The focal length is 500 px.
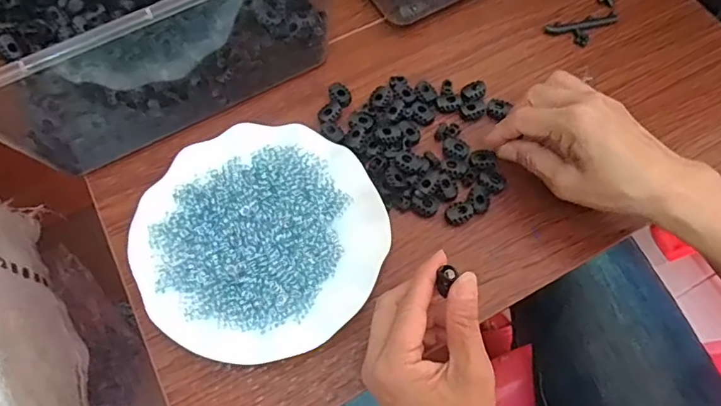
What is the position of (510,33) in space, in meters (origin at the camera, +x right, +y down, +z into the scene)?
(0.144, -0.163, 0.480)

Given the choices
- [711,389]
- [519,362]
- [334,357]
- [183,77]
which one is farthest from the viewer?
[519,362]

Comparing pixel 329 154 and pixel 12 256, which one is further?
pixel 12 256

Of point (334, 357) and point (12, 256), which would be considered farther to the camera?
point (12, 256)

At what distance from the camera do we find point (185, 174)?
396 mm

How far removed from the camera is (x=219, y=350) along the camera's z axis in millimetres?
343

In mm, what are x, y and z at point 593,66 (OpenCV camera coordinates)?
(213, -125, 458)

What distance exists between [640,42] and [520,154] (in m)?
0.19

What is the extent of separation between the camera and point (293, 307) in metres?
0.36

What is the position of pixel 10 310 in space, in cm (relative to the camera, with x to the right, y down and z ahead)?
(-30.7, 9.4, 43.9)

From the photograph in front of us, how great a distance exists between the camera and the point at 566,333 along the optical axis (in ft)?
1.64

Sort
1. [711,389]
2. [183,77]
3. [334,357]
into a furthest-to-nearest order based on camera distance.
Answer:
[711,389] > [183,77] > [334,357]

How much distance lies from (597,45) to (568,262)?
21.4cm

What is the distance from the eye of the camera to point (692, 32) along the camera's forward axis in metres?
0.47

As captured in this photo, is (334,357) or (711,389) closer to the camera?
(334,357)

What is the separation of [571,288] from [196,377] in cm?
36.6

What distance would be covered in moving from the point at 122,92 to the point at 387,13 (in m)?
0.24

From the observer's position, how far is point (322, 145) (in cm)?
40.2

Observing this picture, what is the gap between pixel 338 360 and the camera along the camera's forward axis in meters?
0.37

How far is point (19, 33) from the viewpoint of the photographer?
0.41m

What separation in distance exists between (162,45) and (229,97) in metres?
0.08

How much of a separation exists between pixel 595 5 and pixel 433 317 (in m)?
0.35

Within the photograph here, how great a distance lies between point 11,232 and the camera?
1.658 feet
